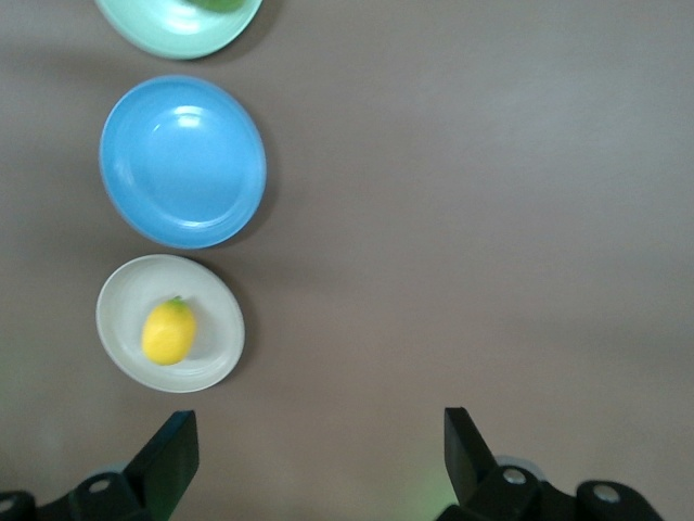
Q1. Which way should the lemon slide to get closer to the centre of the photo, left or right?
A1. right

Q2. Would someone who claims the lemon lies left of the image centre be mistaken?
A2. no

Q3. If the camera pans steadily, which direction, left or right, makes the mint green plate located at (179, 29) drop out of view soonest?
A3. right

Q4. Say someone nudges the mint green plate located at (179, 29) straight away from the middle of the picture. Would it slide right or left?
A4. left

